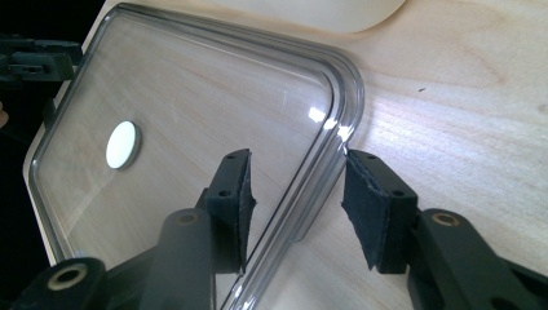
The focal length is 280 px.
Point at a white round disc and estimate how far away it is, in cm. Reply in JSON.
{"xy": [122, 140], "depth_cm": 20.2}
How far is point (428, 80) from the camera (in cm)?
10.4
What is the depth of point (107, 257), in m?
0.185
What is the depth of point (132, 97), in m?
0.219
